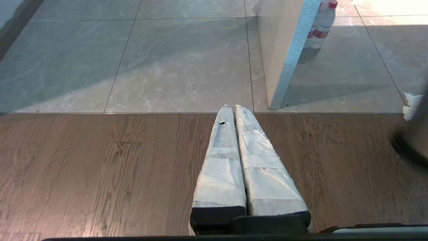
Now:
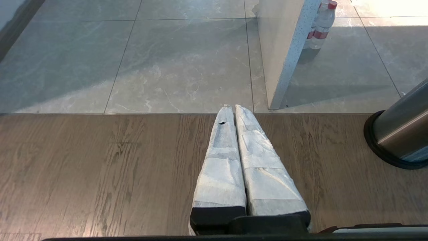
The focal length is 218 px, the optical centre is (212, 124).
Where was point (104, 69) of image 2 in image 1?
[104, 68]
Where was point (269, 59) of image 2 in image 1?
[269, 58]
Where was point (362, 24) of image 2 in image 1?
[363, 23]
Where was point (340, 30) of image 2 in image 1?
[341, 29]
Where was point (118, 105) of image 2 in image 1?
[118, 104]
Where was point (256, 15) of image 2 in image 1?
[256, 14]
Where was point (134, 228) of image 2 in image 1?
[134, 228]
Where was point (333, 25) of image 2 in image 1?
[334, 24]
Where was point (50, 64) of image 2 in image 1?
[49, 63]
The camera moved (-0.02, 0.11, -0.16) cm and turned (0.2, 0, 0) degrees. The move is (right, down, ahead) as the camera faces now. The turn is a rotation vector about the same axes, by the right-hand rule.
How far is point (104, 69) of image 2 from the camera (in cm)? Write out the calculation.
Same point in image 1: (104, 68)
Lens distortion: small
Without the rotation = (104, 68) rotated by (-0.2, 0, 0) degrees = (104, 69)
Shift in x = 104 − 104 = 0 px, too small to triangulate
Depth ≈ 102.4 cm
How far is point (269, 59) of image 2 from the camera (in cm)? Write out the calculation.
Same point in image 1: (269, 58)
Lens distortion: small
Without the rotation = (269, 58) rotated by (-0.2, 0, 0) degrees = (269, 59)
Shift in x = 269 − 269 = 0 px, too small to triangulate
Depth ≈ 87.5 cm
